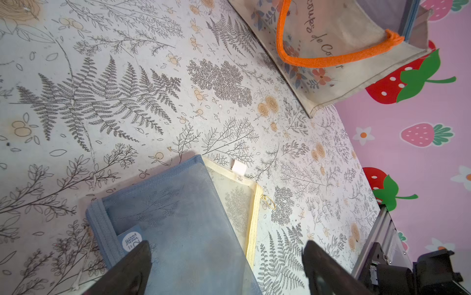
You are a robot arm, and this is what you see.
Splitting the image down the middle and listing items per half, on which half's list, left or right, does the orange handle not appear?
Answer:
left
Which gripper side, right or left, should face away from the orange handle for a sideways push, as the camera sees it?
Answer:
left
